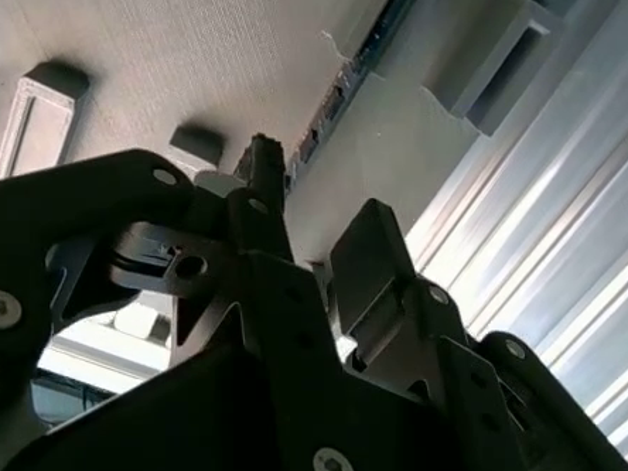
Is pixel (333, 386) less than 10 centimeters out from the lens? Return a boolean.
true
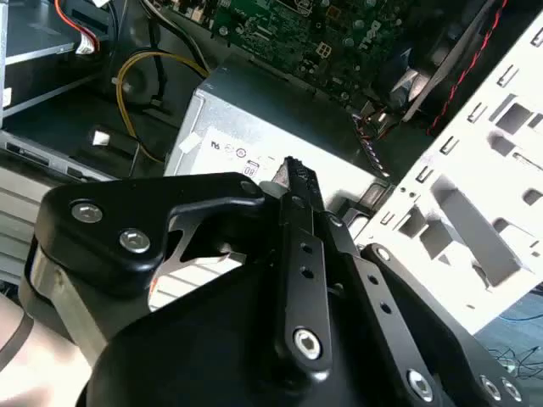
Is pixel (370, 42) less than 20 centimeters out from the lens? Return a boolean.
false
